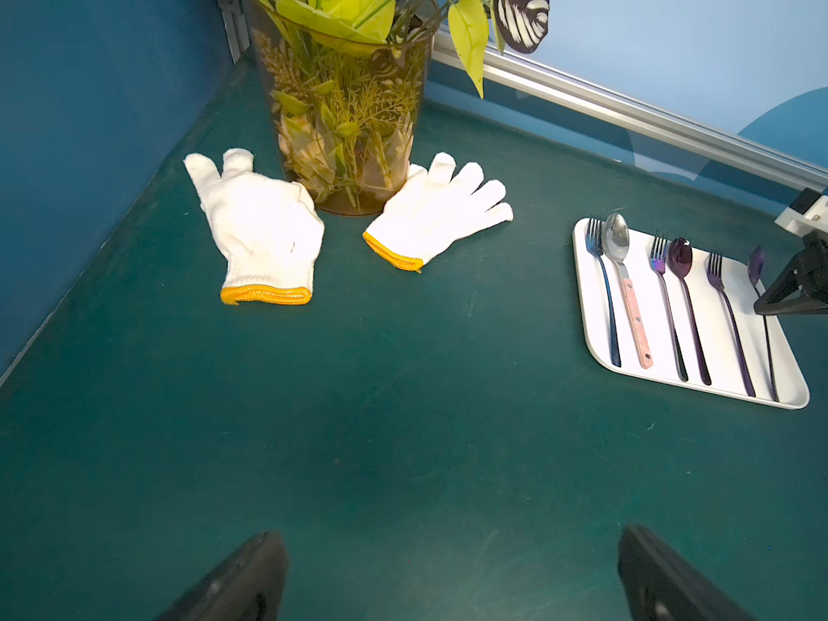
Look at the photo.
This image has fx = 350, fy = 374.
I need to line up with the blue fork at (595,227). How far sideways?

Just about 187 mm right.

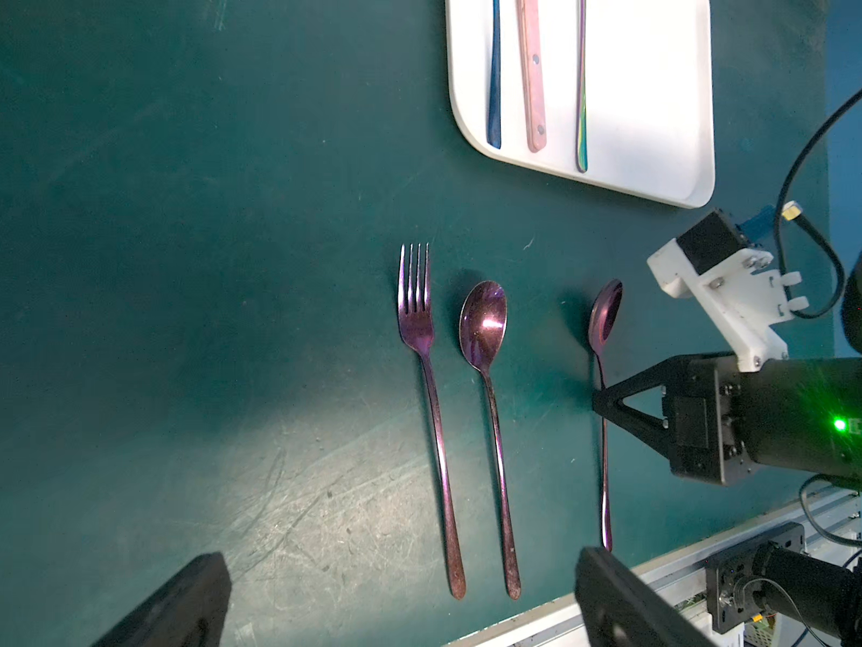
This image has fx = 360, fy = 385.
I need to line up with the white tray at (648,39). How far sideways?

Just about 220 mm right.

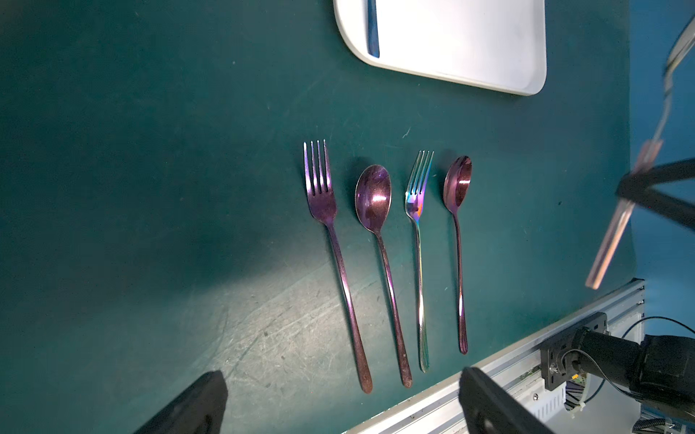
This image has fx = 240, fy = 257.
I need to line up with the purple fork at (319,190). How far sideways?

Just about 20 mm left.

